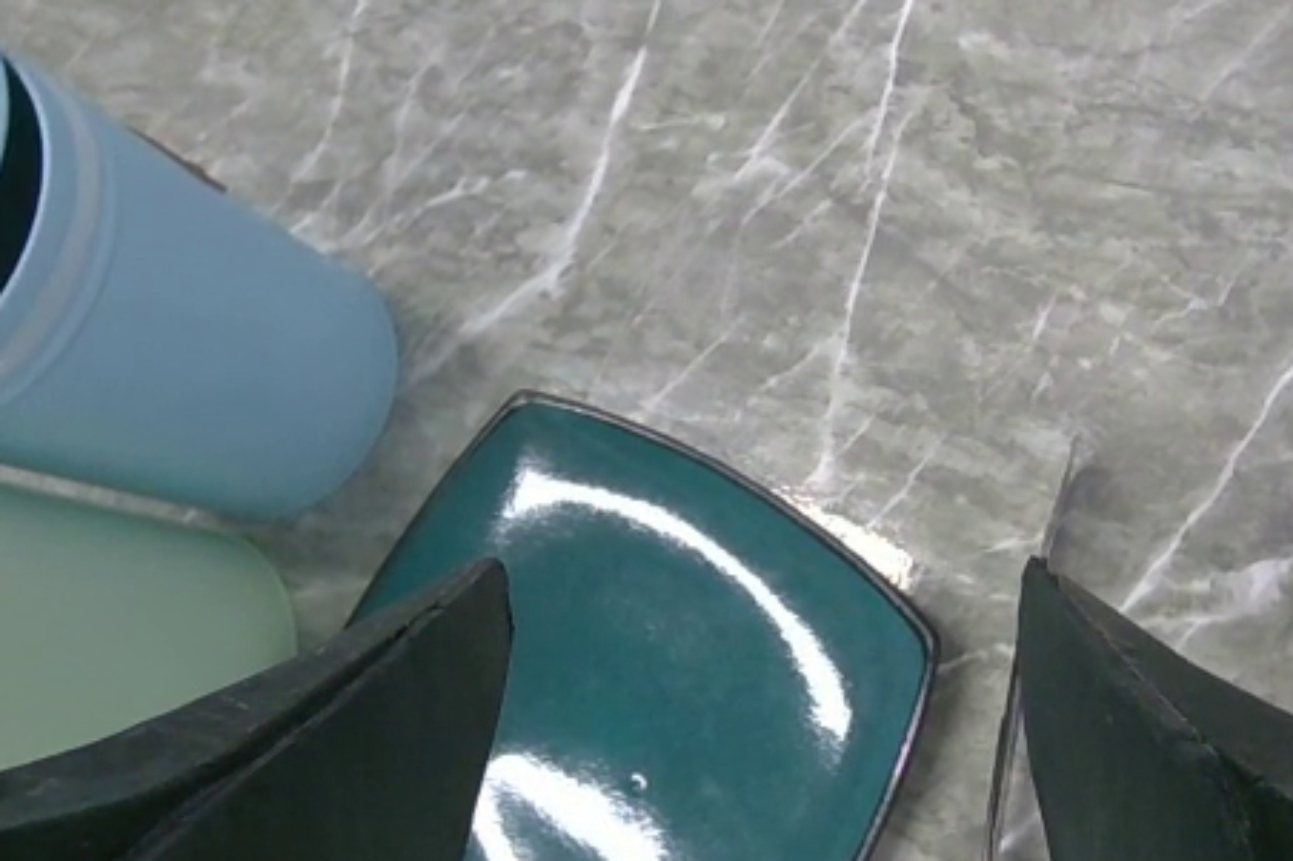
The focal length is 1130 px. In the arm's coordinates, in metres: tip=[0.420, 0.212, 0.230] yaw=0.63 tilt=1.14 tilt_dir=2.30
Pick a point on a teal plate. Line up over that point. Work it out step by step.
Teal plate: pixel (713, 673)
Where the gripper would land: (931, 674)
Error right in the image ≈ -0.068 m
Error up in the image ≈ 0.001 m
Image right, in the arm's axes = (cos(yaw), sin(yaw)) = (cos(0.63), sin(0.63)) = (0.808, 0.589)
Image up, in the arm's axes = (-sin(yaw), cos(yaw)) = (-0.589, 0.808)
Move = error right * image right + error up * image up = -0.068 * (0.808, 0.589) + 0.001 * (-0.589, 0.808) = (-0.056, -0.039) m
Goal = tip + move = (0.420, 0.212) + (-0.056, -0.039) = (0.364, 0.173) m
Length of the move = sqrt((-0.056)^2 + (-0.039)^2) = 0.068 m
Lined up to begin with (within 0.02 m)? 0.068 >= 0.02, so no
